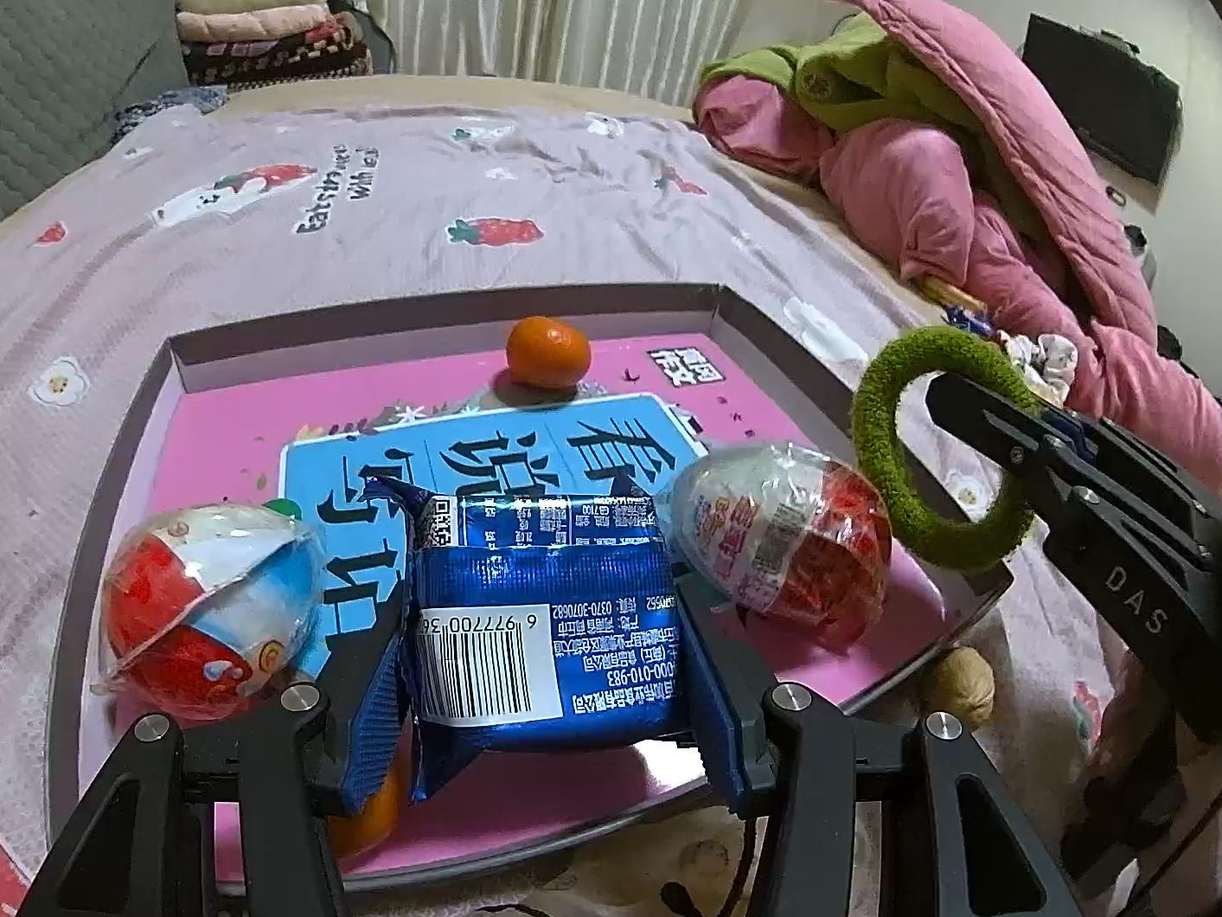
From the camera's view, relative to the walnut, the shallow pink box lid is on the left.
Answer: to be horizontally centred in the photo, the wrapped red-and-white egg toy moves right.
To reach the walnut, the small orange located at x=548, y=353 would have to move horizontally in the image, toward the right.
